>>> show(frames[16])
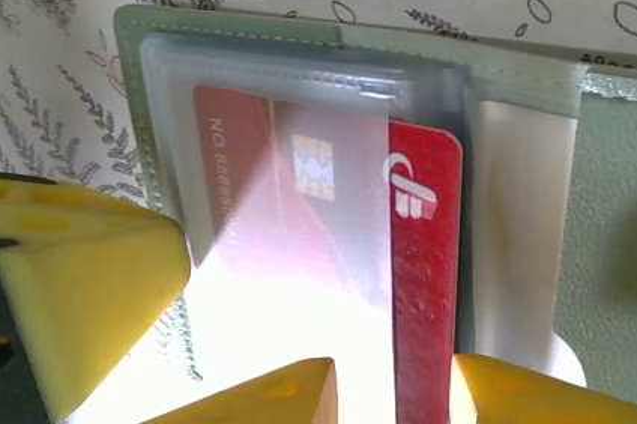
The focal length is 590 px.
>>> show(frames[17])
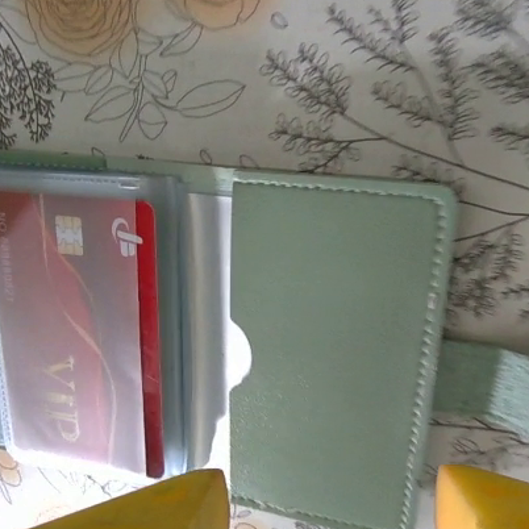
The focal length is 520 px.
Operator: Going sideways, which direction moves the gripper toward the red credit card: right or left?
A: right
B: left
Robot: B: left
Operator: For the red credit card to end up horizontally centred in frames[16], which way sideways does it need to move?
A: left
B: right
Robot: A: left
